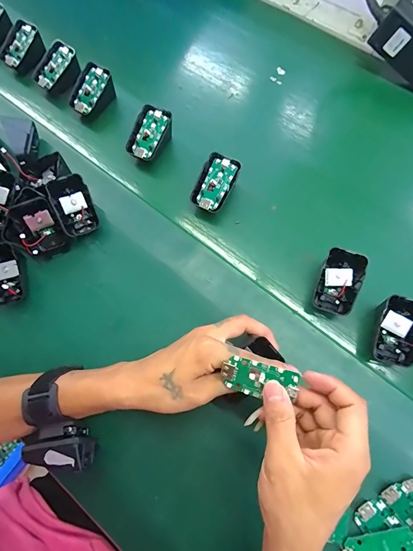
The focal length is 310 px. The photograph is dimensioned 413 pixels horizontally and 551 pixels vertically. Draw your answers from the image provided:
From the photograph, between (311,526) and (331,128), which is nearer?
(311,526)

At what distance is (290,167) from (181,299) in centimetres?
30.2

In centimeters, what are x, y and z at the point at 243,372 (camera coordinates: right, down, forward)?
(3.2, 8.3, 26.5)

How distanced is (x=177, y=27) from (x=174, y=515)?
83.9 cm

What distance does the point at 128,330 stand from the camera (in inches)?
13.87

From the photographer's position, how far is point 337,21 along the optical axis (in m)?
0.52

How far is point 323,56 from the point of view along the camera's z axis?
51.3 cm

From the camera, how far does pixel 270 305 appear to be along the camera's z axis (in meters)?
0.35

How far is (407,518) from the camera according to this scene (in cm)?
28.1

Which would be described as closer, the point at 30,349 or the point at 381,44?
the point at 30,349

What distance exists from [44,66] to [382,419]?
64.3cm

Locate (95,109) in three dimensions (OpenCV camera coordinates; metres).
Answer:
(-0.162, -0.239, 0.469)

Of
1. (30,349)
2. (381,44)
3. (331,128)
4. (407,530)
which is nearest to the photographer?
(407,530)

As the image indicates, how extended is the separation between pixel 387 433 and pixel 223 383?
18.6 cm

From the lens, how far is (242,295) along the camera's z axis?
35.8 cm

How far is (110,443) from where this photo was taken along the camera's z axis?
1.021 feet

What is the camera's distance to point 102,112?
1.577ft

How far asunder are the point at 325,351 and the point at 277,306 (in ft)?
0.23

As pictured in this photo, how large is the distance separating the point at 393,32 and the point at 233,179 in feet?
0.96

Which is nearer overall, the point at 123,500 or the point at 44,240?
the point at 123,500

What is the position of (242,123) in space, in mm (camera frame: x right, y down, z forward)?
(53, -225, 482)

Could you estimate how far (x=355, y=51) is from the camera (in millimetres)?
519

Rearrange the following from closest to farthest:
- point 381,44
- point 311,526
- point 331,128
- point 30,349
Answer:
point 311,526 < point 30,349 < point 381,44 < point 331,128
